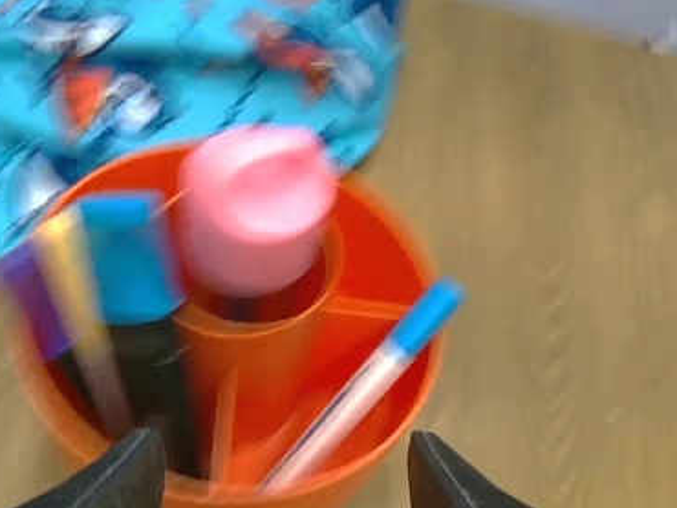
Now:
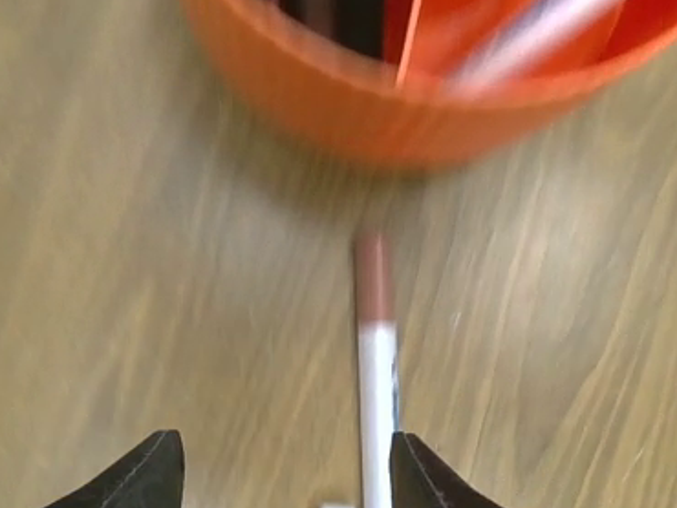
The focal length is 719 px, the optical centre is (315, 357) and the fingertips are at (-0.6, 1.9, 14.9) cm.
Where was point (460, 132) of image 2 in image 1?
out of view
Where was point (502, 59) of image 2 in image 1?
[302, 460]
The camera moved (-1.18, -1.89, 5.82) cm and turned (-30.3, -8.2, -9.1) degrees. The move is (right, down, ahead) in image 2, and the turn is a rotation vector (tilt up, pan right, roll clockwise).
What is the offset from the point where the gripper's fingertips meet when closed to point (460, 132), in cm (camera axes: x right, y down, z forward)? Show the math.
Same point in image 1: out of view, so can't triangulate
Depth ≈ 17.2 cm
Right of the camera = (x − centre x) × depth / focal length = (460 − 315) × 17.2 / 719 = 3.5 cm
Down from the camera = (y − centre y) × depth / focal length = (132 − 357) × 17.2 / 719 = -5.4 cm
From the fingertips = (right, down, depth) − fingertips = (3.5, -5.4, 17.2) − (-0.6, 1.9, 14.9) = (4.1, -7.3, 2.3) cm
Would closing now pinch that exact spot? no
